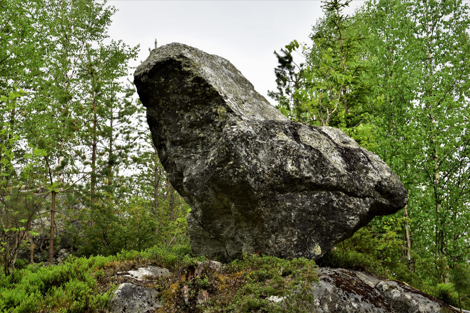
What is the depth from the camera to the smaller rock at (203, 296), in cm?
710.0
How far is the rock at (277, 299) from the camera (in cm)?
710.0
